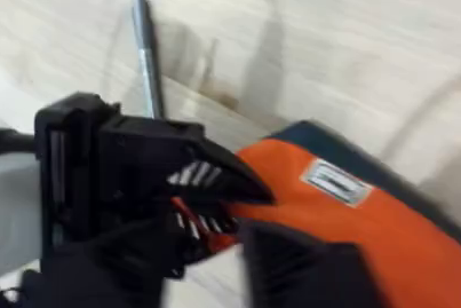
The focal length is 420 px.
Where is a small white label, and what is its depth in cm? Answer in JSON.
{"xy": [326, 176], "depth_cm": 26.0}
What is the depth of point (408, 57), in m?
0.263
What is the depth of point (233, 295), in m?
0.367
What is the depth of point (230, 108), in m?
0.338
